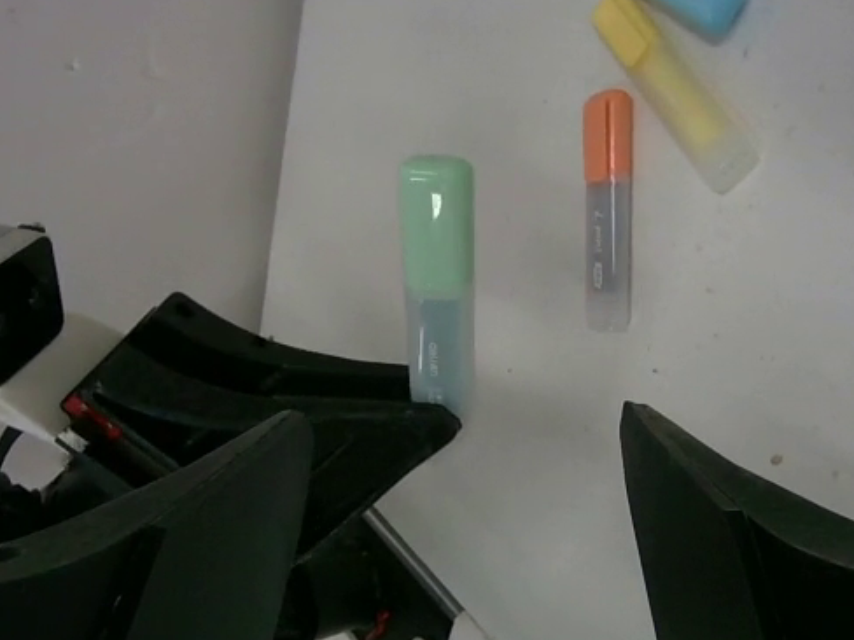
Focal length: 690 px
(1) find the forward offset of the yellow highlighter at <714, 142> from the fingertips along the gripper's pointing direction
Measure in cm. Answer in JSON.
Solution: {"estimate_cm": 18}
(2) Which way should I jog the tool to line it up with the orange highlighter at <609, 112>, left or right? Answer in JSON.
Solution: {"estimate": "right"}
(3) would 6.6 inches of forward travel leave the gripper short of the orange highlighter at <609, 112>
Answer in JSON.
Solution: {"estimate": true}
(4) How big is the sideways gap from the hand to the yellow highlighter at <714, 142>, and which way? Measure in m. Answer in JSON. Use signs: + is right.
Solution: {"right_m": 0.10}
